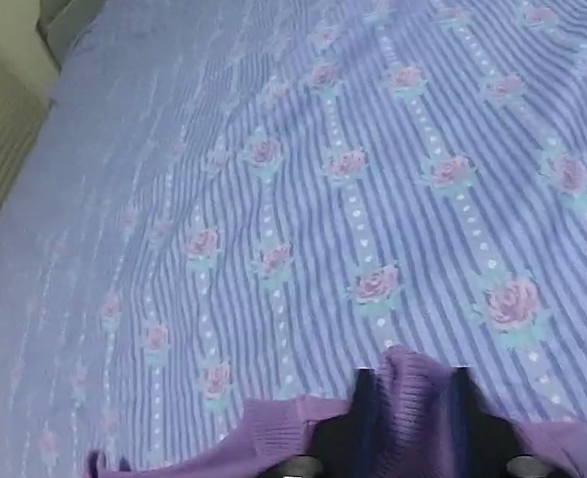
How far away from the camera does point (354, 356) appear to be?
17.8cm

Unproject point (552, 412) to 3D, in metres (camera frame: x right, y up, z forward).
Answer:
(0.084, -0.059, 0.122)

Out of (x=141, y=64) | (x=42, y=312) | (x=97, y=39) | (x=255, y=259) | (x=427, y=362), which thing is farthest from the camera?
(x=97, y=39)

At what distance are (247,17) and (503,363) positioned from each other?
0.51 meters

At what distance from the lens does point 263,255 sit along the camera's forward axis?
243mm

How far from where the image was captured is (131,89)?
62.7 centimetres

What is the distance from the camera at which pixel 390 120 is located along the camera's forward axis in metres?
0.24

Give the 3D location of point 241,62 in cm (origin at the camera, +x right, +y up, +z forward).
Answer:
(-5.9, 17.3, 41.9)

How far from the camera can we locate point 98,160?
0.53 metres

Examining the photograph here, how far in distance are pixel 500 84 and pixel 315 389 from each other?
18.2 cm

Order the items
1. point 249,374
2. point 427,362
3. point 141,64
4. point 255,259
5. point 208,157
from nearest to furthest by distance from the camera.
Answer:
point 427,362 < point 249,374 < point 255,259 < point 208,157 < point 141,64

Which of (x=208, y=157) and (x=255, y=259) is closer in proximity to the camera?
(x=255, y=259)

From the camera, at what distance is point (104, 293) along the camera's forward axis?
332 millimetres

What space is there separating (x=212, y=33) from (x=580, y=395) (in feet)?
1.90

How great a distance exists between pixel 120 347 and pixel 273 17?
0.36m

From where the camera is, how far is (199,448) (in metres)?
0.20

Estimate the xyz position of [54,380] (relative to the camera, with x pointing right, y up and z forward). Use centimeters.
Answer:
(-20.8, -11.0, 32.4)

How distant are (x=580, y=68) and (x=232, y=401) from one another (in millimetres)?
245

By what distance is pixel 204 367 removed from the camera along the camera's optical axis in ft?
0.74

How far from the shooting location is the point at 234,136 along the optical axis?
333mm

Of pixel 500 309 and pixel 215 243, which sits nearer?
pixel 500 309

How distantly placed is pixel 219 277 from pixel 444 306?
135mm
